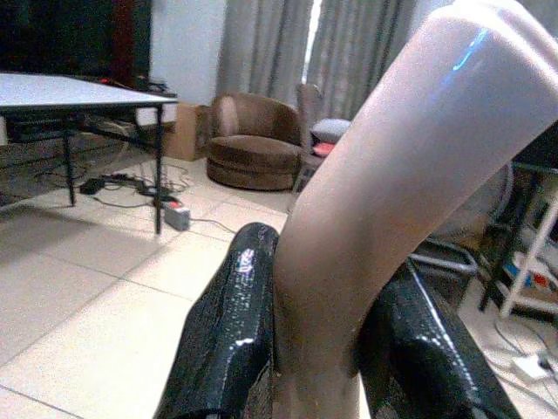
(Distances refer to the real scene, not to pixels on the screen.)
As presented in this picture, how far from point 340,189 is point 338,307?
2.2 centimetres

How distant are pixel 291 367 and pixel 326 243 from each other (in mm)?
31

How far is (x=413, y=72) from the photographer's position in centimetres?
6.0

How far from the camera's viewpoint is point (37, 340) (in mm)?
977

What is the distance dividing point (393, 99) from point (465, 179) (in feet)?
0.060

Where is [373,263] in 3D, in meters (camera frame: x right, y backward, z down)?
(0.016, -0.062, 0.010)

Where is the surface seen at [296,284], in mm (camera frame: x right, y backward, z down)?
(3, -66, 15)

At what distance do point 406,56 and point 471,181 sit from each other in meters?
0.025

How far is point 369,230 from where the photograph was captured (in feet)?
0.196

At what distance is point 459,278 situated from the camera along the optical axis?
3.534 feet

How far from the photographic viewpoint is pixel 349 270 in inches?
2.44

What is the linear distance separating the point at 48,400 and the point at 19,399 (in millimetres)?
64

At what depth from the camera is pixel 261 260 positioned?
70mm

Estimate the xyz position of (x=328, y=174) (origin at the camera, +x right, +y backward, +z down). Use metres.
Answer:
(0.009, -0.065, -0.006)

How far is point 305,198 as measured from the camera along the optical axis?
6.8 cm

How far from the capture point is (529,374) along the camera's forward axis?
1.094m

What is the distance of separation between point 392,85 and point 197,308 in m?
0.052

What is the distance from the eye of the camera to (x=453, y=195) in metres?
0.061
